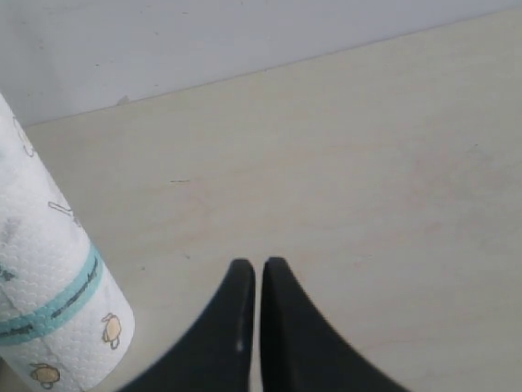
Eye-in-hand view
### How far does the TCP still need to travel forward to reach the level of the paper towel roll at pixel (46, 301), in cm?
12.5

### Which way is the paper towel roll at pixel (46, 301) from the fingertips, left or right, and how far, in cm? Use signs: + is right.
-12.4

